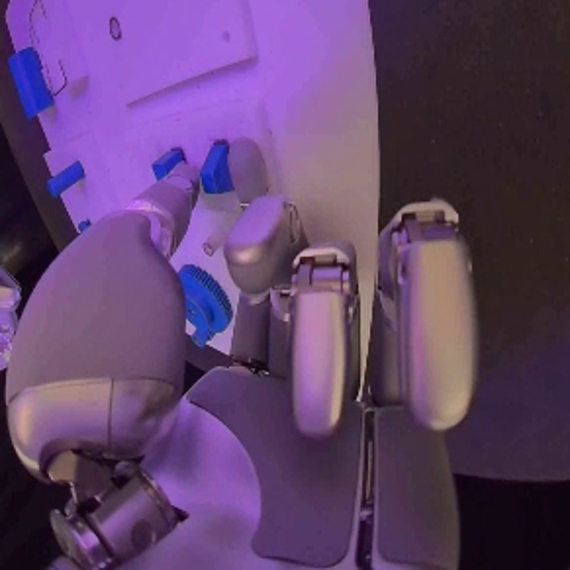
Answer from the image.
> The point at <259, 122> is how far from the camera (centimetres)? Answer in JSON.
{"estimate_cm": 11.8}
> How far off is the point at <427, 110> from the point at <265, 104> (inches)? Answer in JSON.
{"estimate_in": 2.9}
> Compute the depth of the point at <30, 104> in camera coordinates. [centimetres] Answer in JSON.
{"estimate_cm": 15.9}
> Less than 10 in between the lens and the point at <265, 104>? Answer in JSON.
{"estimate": true}
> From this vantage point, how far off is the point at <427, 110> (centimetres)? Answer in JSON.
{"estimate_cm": 9.4}
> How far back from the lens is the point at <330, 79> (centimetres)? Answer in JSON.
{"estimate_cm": 10.0}
